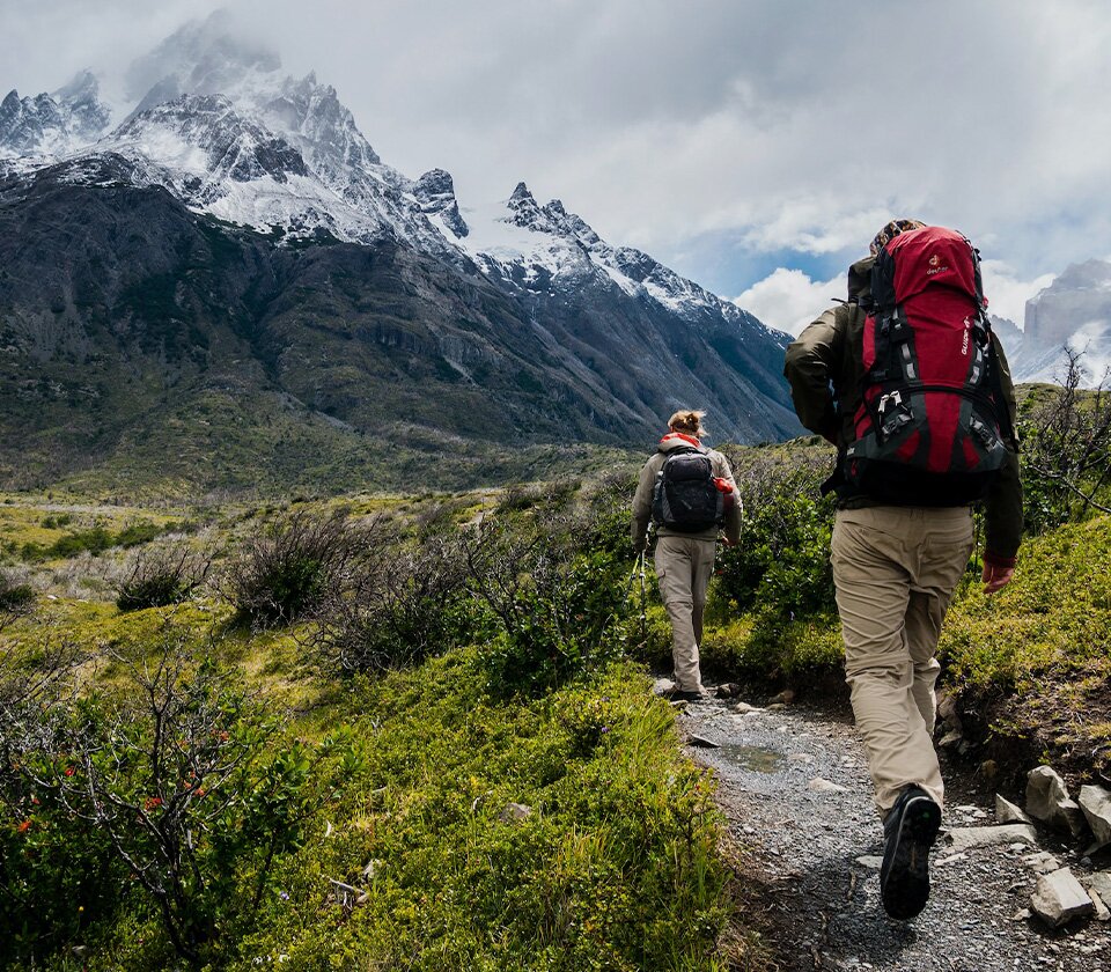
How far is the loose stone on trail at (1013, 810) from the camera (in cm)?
315.1
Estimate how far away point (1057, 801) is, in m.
3.020
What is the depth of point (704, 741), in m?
4.559
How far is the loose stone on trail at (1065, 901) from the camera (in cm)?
239.6
